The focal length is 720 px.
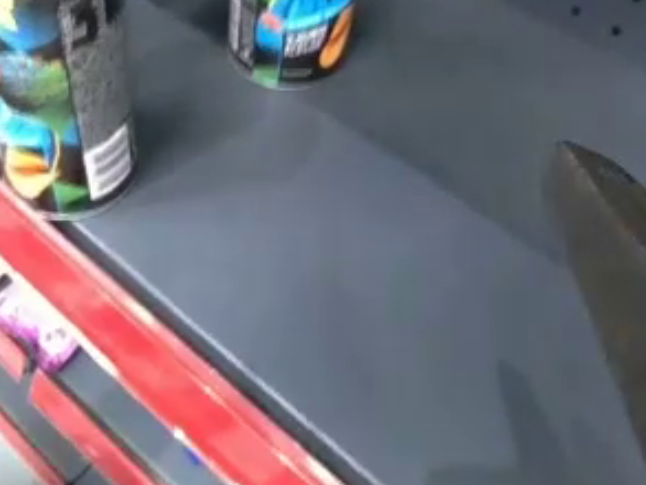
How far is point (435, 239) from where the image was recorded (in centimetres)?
34.9

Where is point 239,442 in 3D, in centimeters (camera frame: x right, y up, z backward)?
(-3.4, -8.0, -29.6)

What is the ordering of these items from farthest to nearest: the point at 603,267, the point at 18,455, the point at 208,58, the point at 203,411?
the point at 18,455 → the point at 208,58 → the point at 203,411 → the point at 603,267

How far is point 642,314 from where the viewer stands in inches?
4.12

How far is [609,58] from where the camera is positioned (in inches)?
17.05

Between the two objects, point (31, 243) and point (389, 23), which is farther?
point (389, 23)

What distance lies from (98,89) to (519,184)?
0.692 ft

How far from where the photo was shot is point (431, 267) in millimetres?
340

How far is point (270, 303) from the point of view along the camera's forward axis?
0.32 metres

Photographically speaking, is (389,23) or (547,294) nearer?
(547,294)

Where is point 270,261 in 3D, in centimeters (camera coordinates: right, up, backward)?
(-2.5, -0.9, -33.1)

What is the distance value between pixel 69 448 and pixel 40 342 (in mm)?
401

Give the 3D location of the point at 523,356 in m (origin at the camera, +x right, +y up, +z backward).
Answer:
(0.081, -0.047, -0.323)

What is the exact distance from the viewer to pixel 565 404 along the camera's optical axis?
1.033 feet

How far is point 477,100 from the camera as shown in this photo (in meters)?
0.40

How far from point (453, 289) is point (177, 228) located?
0.13 metres

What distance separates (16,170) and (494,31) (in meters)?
0.28

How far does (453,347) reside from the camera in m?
0.32

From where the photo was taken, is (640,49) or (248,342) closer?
(248,342)

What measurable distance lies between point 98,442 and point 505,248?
0.49 m

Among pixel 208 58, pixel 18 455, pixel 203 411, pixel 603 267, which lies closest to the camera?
pixel 603 267

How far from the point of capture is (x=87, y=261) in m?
0.32

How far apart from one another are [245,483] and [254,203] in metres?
0.12
